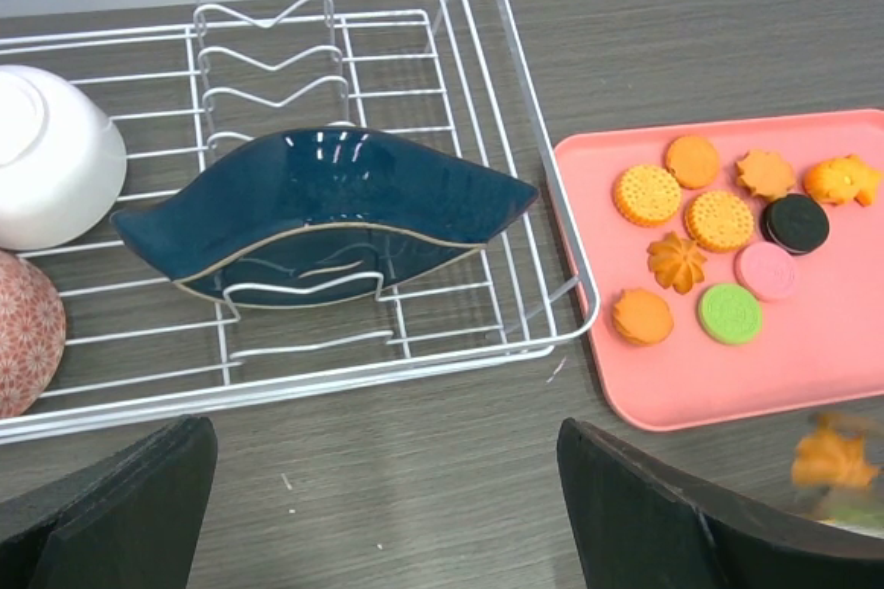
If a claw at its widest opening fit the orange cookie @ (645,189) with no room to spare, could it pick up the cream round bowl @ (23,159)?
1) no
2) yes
1)
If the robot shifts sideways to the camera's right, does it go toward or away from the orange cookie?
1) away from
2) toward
2)
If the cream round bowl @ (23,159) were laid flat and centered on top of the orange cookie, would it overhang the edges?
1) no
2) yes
2)
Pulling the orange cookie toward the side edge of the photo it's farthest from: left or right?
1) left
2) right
1)
